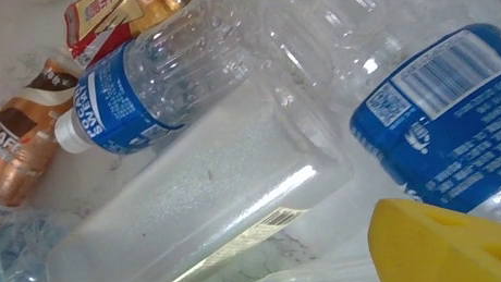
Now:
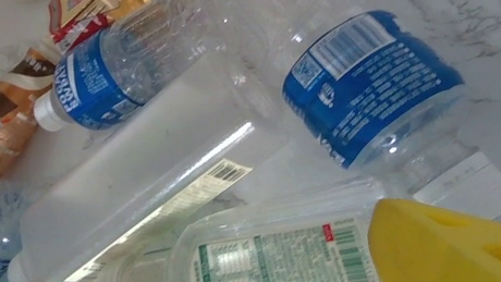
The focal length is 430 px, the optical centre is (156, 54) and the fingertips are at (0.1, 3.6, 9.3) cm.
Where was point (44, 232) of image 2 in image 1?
[72, 278]
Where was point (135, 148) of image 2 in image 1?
[171, 189]
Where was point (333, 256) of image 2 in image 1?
out of view
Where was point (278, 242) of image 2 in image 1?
out of view
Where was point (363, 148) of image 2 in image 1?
[472, 209]
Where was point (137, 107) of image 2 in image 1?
[169, 131]
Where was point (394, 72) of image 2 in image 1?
out of view
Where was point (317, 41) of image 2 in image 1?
[402, 68]
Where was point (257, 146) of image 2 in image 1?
[318, 190]
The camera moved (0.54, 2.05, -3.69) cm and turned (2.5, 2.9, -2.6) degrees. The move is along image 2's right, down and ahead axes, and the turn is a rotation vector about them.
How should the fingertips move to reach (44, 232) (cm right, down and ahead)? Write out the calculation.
In image 1: (72, 278)
Lens distortion: small
With the camera's turn undone = (72, 278) rotated by (-2.5, -2.9, 2.6) degrees = (36, 301)
Disparity in y = 301 - 232 = 69 px
Pixels from centre = 301 - 54 = 247 px
Depth = (focal length × move down - pixels from centre × move ahead) / disparity = (430 × 2.05 - 247 × (-3.69)) / 69 = (881.5 - (-911.43)) / 69 = 1792.93 / 69 = 26.0 cm
Right of the camera = (x - centre x) × depth / focal length = (44 - 156) × 26.0 / 430 = -6.8 cm
Down from the camera = (y - centre y) × depth / focal length = (232 - 54) × 26.0 / 430 = 10.8 cm
Offset = (right, down, depth) - fingertips = (-6.8, 10.8, 26.0) - (0.1, 3.6, 9.3) = (-6.9, 7.2, 16.7) cm
Would the fingertips close on that exact spot? no
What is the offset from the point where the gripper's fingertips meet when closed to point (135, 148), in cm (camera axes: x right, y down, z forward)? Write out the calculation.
In image 1: (171, 189)
Lens distortion: small
With the camera's turn undone = (171, 189) rotated by (-2.5, -2.9, 2.6) degrees = (143, 210)
Disparity in y = 210 - 148 = 62 px
Pixels from centre = 210 - 54 = 156 px
Depth = (focal length × move down - pixels from centre × move ahead) / disparity = (430 × 2.05 - 156 × (-3.69)) / 62 = (881.5 - (-575.64)) / 62 = 1457.14 / 62 = 23.5 cm
Right of the camera = (x - centre x) × depth / focal length = (135 - 156) × 23.5 / 430 = -1.1 cm
Down from the camera = (y - centre y) × depth / focal length = (148 - 54) × 23.5 / 430 = 5.1 cm
Offset = (right, down, depth) - fingertips = (-1.1, 5.1, 23.5) - (0.1, 3.6, 9.3) = (-1.2, 1.5, 14.2) cm
Would the fingertips close on that exact spot? no
